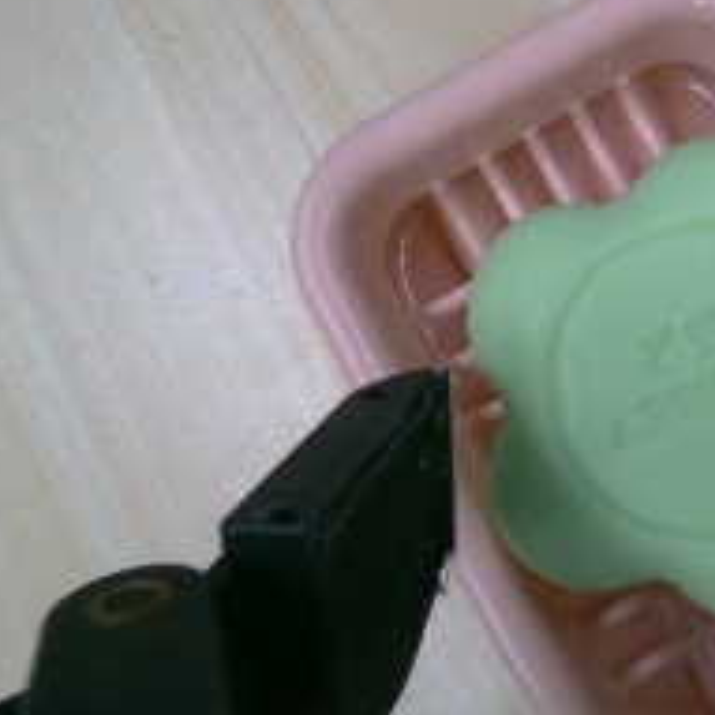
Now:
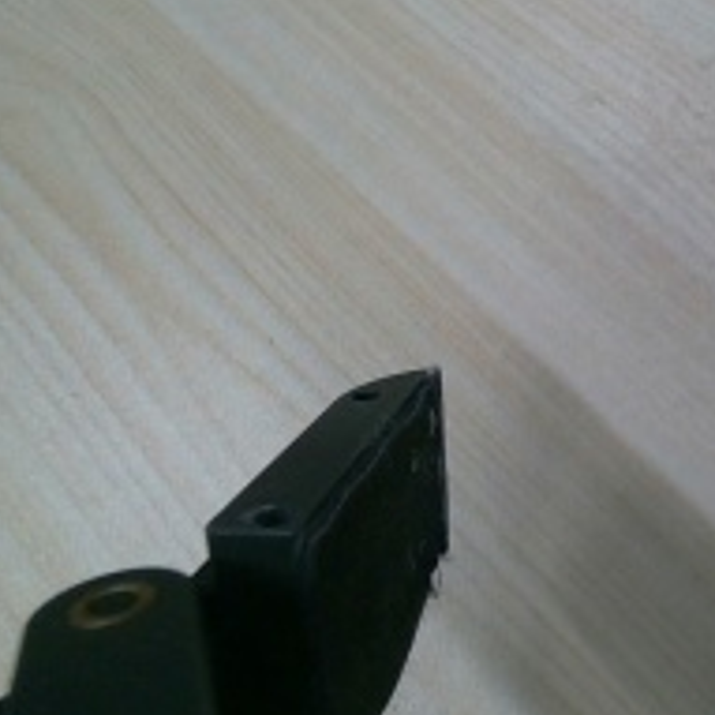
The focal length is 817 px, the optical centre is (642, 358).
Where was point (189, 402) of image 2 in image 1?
out of view
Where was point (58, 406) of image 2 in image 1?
out of view
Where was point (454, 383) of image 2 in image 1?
out of view
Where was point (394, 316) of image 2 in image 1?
out of view
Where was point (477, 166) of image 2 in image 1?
out of view
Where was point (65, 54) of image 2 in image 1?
out of view
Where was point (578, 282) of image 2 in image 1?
out of view
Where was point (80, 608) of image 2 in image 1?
on the gripper
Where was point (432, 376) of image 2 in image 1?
on the gripper
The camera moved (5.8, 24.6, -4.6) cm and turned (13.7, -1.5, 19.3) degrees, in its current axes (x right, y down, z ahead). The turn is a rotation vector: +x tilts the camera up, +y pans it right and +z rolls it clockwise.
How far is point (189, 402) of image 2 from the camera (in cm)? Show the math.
Match in image 1: out of view, so can't triangulate
Depth ≈ 13.5 cm
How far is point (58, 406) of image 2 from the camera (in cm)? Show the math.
Match in image 1: out of view, so can't triangulate
Depth ≈ 13.7 cm
